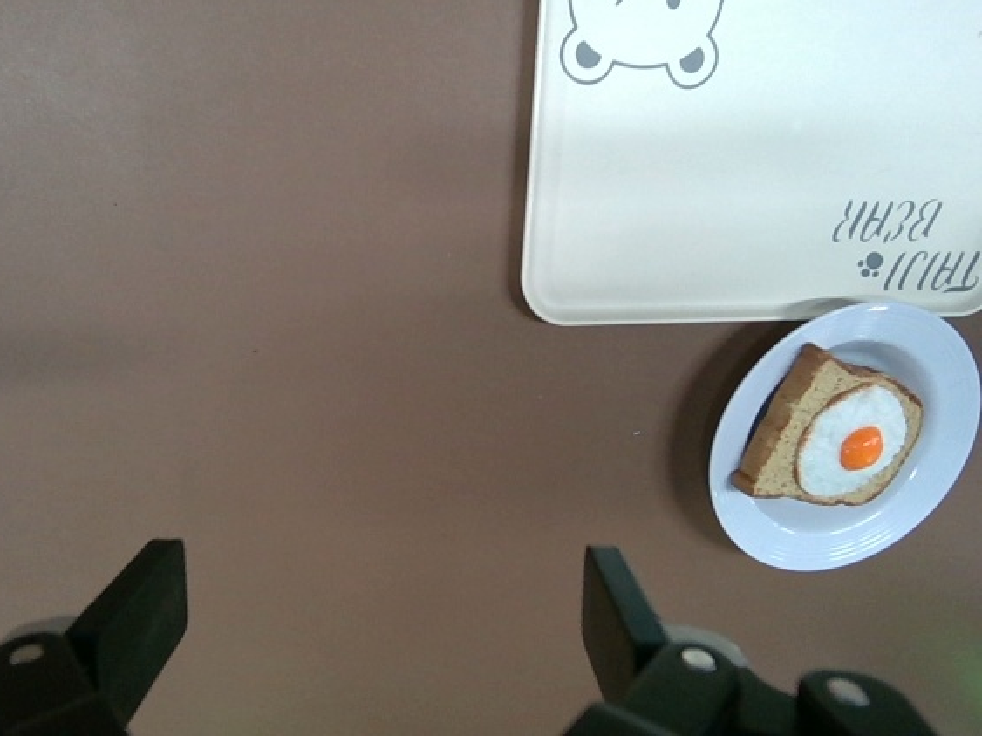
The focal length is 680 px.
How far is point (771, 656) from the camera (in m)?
0.593
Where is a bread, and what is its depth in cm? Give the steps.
Pixel: (820, 379)
Endpoints: (803, 499), (868, 368)
Apparent size = sqrt((868 - 803)**2 + (499 - 368)**2) = 146 px
Actual size ~ 10.6 cm
Depth = focal length * actual size / apparent size = 680 * 10.6 / 146 = 49.4 cm
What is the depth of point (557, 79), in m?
0.415
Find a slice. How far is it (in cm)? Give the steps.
Pixel: (836, 435)
Endpoints: (803, 499), (868, 368)
Apparent size = sqrt((868 - 803)**2 + (499 - 368)**2) = 146 px
Actual size ~ 10.6 cm
Depth = focal length * actual size / apparent size = 680 * 10.6 / 146 = 49.4 cm
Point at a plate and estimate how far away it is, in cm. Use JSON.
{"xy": [899, 339], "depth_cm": 47.9}
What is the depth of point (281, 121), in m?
0.399
